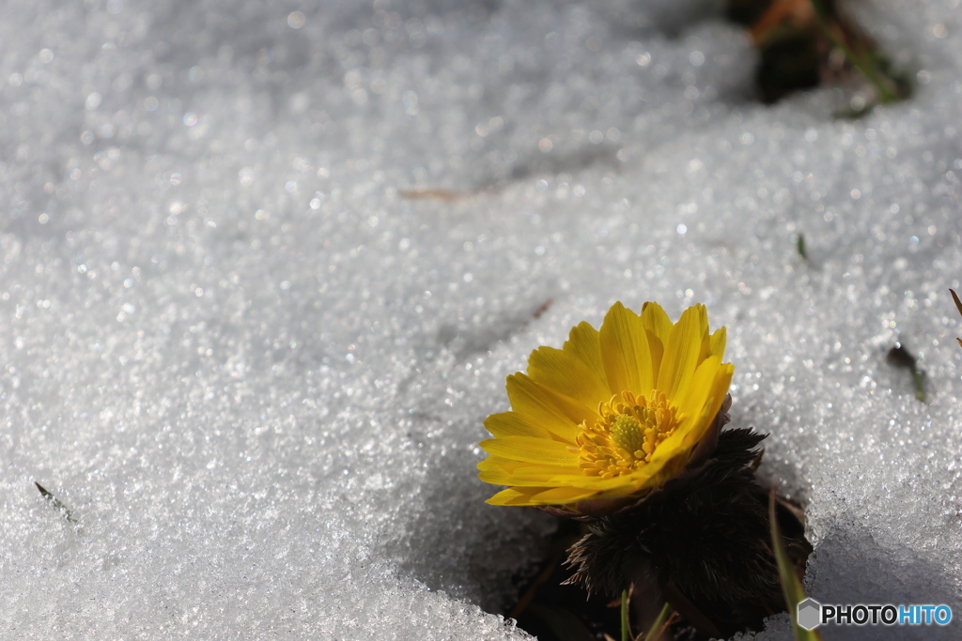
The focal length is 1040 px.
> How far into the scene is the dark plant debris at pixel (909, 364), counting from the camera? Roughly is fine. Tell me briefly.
Maybe 16 centimetres.
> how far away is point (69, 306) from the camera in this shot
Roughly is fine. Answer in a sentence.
It's roughly 18 centimetres from the lens.
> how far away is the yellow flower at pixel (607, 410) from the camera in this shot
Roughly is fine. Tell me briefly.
Somewhere near 14 centimetres.
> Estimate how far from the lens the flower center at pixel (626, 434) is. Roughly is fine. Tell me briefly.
Close to 13 centimetres.
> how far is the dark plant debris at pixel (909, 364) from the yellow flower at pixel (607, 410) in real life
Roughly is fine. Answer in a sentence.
It's about 5 centimetres.
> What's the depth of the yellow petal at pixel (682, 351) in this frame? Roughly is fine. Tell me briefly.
Approximately 13 centimetres.
